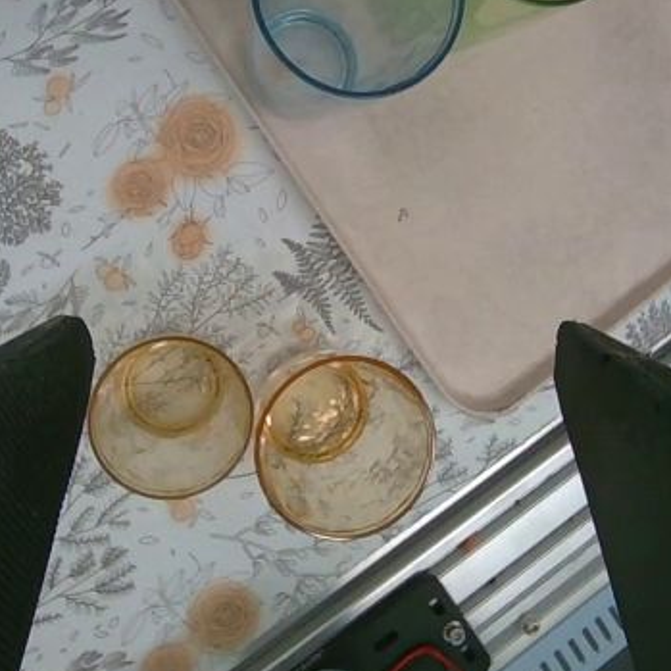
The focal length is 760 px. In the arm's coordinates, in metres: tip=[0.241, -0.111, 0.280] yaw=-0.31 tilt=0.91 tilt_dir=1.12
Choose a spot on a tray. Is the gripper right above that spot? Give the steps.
Tray: pixel (579, 152)
Going straight down, the gripper lands at: (238, 285)
Gap right in the image ≈ 0.204 m
Gap up in the image ≈ 0.078 m
Image right, in the arm's axes = (cos(yaw), sin(yaw)) = (cos(-0.31), sin(-0.31)) = (0.952, -0.305)
Image up, in the arm's axes = (-sin(yaw), cos(yaw)) = (0.305, 0.952)
Move = gap right × image right + gap up × image up = 0.204 × (0.952, -0.305) + 0.078 × (0.305, 0.952) = (0.218, 0.012) m
Goal = tip + move = (0.241, -0.111) + (0.218, 0.012) = (0.459, -0.099) m
Length of the move = √(0.218² + 0.012²) = 0.218 m
Lined up (within 0.02 m)? 0.218 ≥ 0.02, so no
